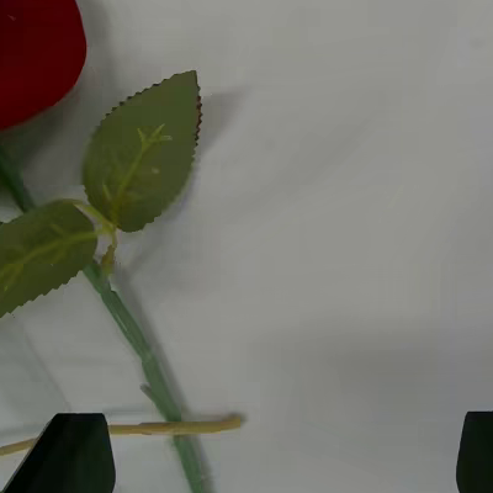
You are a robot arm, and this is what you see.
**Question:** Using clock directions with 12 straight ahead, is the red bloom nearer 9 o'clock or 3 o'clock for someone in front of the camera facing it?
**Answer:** 3 o'clock

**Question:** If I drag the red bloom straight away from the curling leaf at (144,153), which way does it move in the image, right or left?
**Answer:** Left

